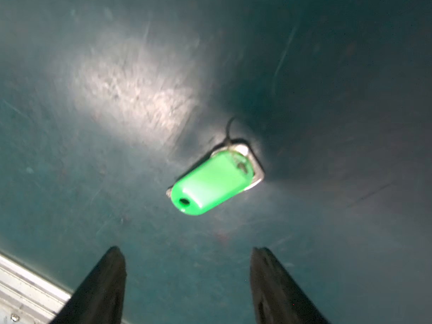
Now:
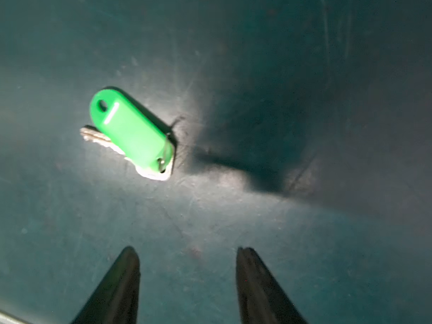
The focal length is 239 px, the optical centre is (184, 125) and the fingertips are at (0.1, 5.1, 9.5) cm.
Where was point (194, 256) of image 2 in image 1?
[218, 240]
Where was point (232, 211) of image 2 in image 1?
[274, 211]
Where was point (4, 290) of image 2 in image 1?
out of view
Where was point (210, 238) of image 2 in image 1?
[242, 228]
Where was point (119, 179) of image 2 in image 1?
[165, 150]
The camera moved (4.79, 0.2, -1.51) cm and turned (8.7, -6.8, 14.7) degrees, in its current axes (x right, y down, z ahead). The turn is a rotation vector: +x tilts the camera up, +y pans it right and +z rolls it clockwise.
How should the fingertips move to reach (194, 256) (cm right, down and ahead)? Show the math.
Match in image 1: (218, 240)
Lens distortion: small
With the camera's turn undone = (218, 240) rotated by (-8.7, 6.8, -14.7) degrees = (289, 275)
Parallax in x = 289 - 194 = 95 px
Pixels from centre = 289 - 184 = 105 px
Depth = (focal length · move right - pixels from centre · move ahead) / parallax = (239 · 4.79 - 105 · (-1.51)) / 95 = (1144.81 - (-158.55)) / 95 = 1303.36 / 95 = 13.7 cm
Right of the camera ≈ 0.6 cm
Down from the camera ≈ 7.0 cm
From the fingertips = (right, down, depth) - fingertips = (0.6, 7.0, 13.7) - (0.1, 5.1, 9.5) = (0.5, 1.9, 4.2) cm
Would closing now pinch that exact spot? no
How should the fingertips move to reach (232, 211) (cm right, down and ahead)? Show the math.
Match in image 1: (274, 211)
Lens distortion: small
With the camera's turn undone = (274, 211) rotated by (-8.7, 6.8, -14.7) degrees = (342, 227)
Parallax in x = 342 - 232 = 110 px
Pixels from centre = 342 - 184 = 158 px
Depth = (focal length · move right - pixels from centre · move ahead) / parallax = (239 · 4.79 - 158 · (-1.51)) / 110 = (1144.81 - (-238.58)) / 110 = 1383.39 / 110 = 12.6 cm
Right of the camera ≈ 2.5 cm
Down from the camera ≈ 4.2 cm
From the fingertips = (right, down, depth) - fingertips = (2.5, 4.2, 12.6) - (0.1, 5.1, 9.5) = (2.4, -0.9, 3.1) cm
Would closing now pinch that exact spot? no
